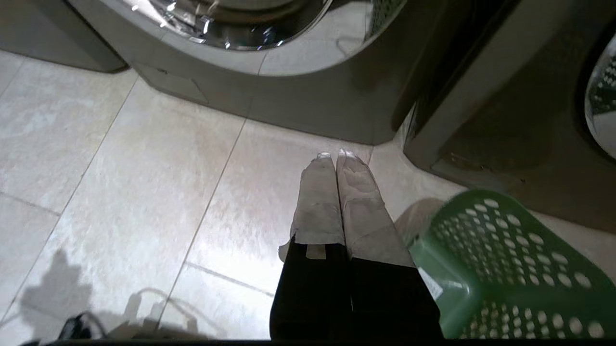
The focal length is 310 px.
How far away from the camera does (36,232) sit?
0.749m

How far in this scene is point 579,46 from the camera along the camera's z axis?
317mm

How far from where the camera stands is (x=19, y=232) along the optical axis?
2.461ft

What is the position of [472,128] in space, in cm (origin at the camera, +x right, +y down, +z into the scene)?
(28.1, -7.8, 52.6)

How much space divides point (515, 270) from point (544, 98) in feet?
1.056

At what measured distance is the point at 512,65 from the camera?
0.379 metres

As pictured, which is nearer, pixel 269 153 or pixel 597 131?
pixel 597 131

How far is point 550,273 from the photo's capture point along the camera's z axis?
19.10 inches

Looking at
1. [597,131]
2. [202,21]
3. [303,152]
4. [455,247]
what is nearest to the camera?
[597,131]

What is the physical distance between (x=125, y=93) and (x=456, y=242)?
0.919 m

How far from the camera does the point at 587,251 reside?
0.714m

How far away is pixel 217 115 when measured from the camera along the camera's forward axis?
83.0 centimetres

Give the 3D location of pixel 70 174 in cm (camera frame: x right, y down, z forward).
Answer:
(-61.2, 0.2, 79.1)

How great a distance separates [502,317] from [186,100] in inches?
34.96

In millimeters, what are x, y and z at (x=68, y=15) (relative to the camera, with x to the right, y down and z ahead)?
(-522, -346, 669)

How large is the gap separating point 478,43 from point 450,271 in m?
0.510

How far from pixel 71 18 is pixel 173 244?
553mm

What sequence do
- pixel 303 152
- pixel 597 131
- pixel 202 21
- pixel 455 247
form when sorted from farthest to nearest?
pixel 303 152, pixel 455 247, pixel 202 21, pixel 597 131

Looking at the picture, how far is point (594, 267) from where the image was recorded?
0.410 metres

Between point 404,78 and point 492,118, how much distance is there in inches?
5.94

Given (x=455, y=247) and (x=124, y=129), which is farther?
(x=124, y=129)

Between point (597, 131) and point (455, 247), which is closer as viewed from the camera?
point (597, 131)

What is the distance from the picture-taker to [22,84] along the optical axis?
0.869 meters
